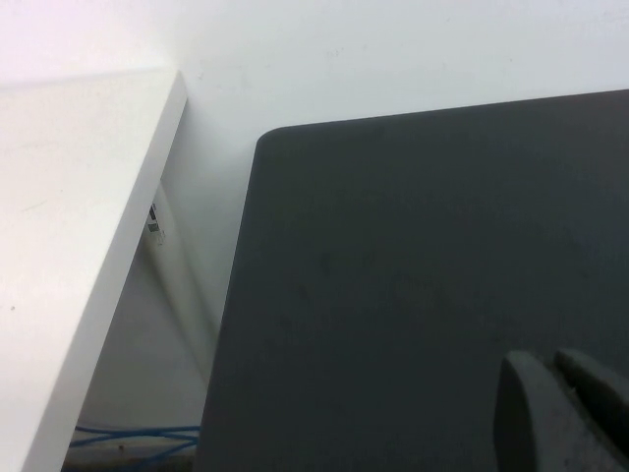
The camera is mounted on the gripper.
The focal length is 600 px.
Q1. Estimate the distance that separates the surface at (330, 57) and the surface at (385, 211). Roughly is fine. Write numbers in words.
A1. Two hundred six millimetres.

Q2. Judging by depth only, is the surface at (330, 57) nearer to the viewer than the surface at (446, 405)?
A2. Nope.

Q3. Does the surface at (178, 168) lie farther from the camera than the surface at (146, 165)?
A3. Yep.

